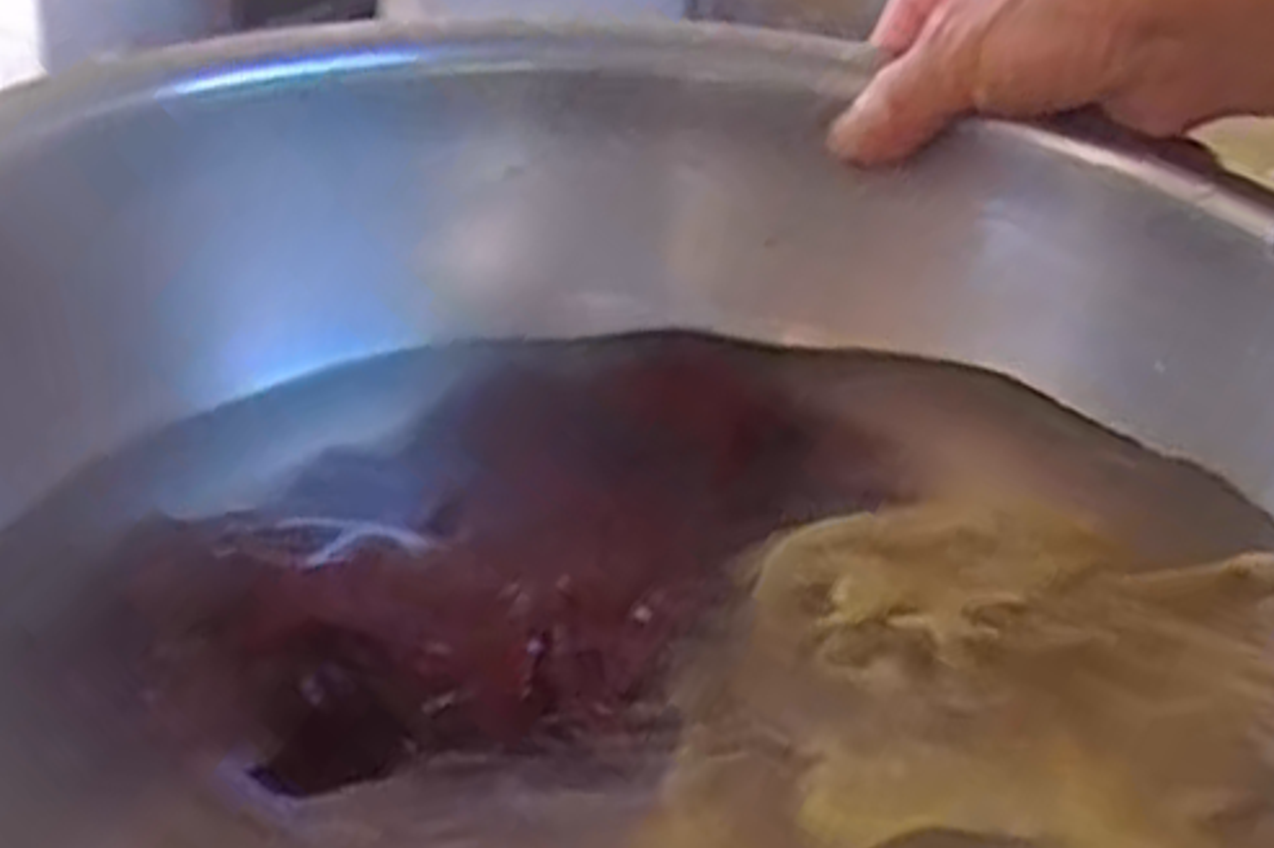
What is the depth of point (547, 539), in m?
0.388
